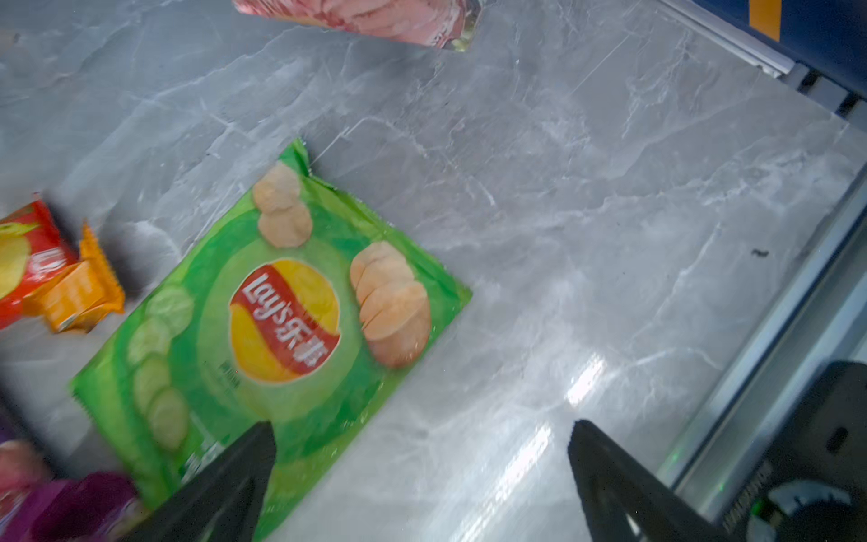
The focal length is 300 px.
If you faced the camera, which of your ears, right or left, would be farther from the green bag at (284,330)?
Left
Does dragging the small yellow packet at (82,294) rightward take it away from the middle of the image?
No
If the gripper slid straight sideways into the small yellow packet at (82,294), which side of the small yellow packet at (82,294), as the camera sees it, would not take the hit, left or right?
Left
